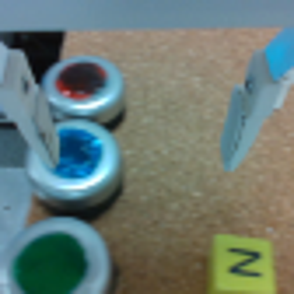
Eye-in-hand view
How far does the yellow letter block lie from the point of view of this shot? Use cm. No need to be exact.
22
